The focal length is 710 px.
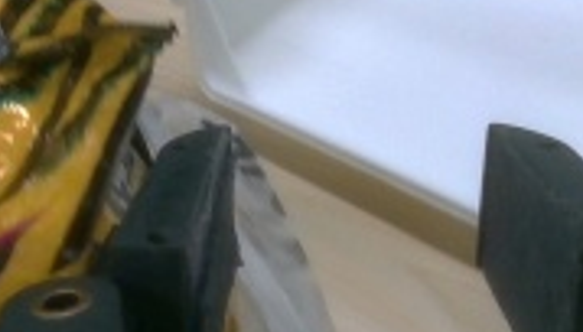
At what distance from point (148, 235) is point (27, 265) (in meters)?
0.084

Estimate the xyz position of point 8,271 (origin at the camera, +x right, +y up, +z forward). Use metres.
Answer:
(-0.058, -0.022, 0.147)

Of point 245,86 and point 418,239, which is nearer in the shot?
point 418,239

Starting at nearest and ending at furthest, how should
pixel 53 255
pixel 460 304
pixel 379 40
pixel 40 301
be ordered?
pixel 40 301
pixel 53 255
pixel 460 304
pixel 379 40

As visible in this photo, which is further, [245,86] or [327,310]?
[245,86]

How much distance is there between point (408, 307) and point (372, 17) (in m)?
0.195

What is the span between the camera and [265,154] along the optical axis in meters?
0.364

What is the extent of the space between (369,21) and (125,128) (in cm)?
29.6

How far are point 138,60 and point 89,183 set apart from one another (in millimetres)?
27

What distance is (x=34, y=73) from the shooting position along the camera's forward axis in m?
0.159

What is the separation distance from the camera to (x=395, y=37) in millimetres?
405

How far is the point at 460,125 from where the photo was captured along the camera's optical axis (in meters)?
0.351

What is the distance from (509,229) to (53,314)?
56 millimetres

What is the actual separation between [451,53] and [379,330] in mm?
171

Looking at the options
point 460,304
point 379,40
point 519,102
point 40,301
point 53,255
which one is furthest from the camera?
point 379,40

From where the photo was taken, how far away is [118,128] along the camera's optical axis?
0.144m

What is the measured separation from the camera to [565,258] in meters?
0.076

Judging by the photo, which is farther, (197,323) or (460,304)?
(460,304)

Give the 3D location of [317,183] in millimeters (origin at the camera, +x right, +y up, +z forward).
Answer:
(13, -8, 346)

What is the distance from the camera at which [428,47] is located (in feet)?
1.296

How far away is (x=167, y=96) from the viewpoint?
0.407 m

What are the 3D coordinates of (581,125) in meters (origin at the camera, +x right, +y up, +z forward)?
(0.139, 0.020, 0.338)

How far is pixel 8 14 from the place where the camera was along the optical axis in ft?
0.575
